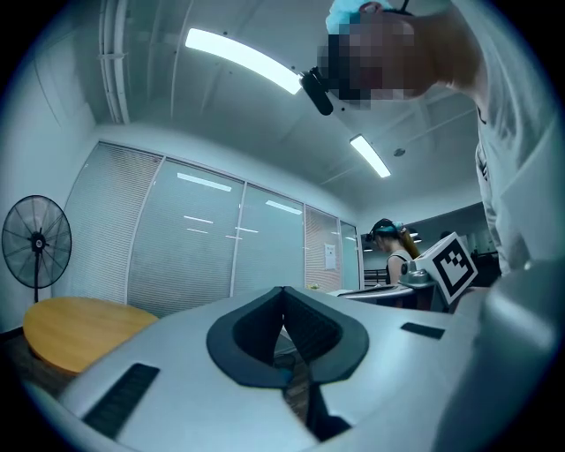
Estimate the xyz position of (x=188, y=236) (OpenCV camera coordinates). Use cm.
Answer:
(-96.0, 11.6, 119.4)

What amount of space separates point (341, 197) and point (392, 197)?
52.06 inches

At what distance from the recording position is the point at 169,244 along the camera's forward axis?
106.8cm

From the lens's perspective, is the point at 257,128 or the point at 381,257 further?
the point at 381,257

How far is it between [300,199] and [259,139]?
4.141 ft

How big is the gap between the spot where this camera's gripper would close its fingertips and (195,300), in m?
1.494

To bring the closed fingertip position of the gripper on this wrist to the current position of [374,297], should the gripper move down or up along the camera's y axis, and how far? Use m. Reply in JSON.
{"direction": "down", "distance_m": 0.040}

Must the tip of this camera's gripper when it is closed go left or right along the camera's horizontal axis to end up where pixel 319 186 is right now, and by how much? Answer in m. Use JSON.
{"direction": "right", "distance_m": 0.749}

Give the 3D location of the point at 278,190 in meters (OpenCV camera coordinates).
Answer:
(-0.064, -0.534, 2.012)

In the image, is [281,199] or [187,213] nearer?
[187,213]

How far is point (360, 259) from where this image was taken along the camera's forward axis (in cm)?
306.0

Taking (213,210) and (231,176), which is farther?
(231,176)

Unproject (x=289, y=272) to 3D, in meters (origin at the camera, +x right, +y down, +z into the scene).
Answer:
(0.089, 0.659, 1.783)

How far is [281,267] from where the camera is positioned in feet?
5.679

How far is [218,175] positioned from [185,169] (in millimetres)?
395

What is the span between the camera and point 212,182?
1.448 meters

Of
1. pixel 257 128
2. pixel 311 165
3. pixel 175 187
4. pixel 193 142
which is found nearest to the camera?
pixel 175 187

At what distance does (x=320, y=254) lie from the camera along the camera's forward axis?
2.223 metres

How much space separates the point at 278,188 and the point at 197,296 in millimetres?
1760

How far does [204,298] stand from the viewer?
114.4 cm

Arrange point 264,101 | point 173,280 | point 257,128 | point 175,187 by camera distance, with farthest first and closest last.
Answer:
point 257,128 → point 264,101 → point 175,187 → point 173,280

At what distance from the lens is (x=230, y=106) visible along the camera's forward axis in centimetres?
163.3

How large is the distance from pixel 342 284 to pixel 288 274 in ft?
4.679

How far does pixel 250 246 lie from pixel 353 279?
2.548m

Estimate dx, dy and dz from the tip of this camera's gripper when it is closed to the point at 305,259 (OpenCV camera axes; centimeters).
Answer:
(33.4, 48.8, 188.4)

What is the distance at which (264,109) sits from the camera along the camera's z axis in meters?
1.717

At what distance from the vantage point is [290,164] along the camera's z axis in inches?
90.98
